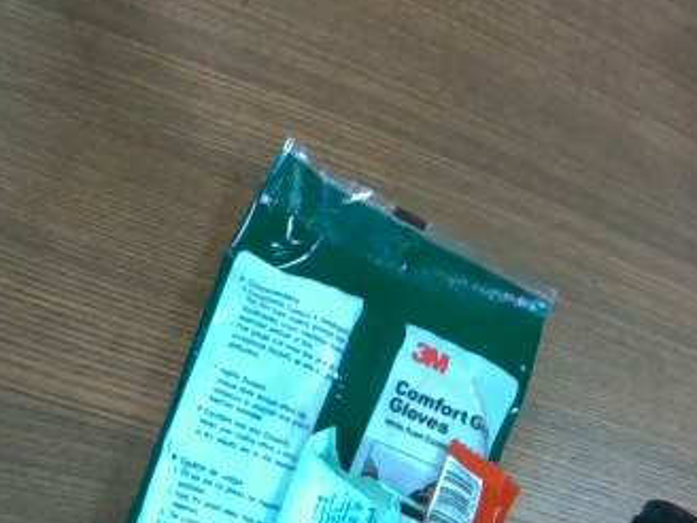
The range from the camera to the surface at <647, 294> is 13.7 inches.
Compared with the surface at <385, 400>, the surface at <347, 35> is farther from the lens by 1.6 inches.
In this image, the depth of the surface at <553, 156> is roughly 13.3 inches.
Of the two, the surface at <285, 132> and the surface at <358, 507>, the one nearest the camera is the surface at <358, 507>.
From the viewpoint of this photo, the surface at <304, 117> is 11.2 inches away.
The straight-line distance between the surface at <347, 35> and the surface at <385, 400> is 6.1 inches.
In the real scene, the surface at <304, 117> and the surface at <285, 132> are separated by 0.4 inches, point to point.
